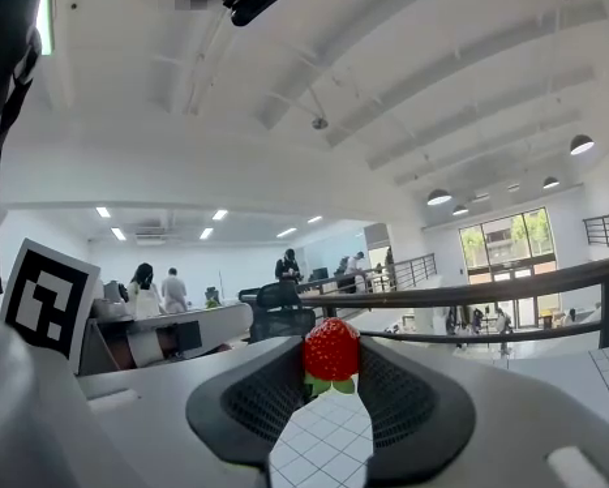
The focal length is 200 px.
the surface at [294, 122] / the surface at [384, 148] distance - 231cm
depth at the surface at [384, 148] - 403cm
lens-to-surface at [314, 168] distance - 356cm
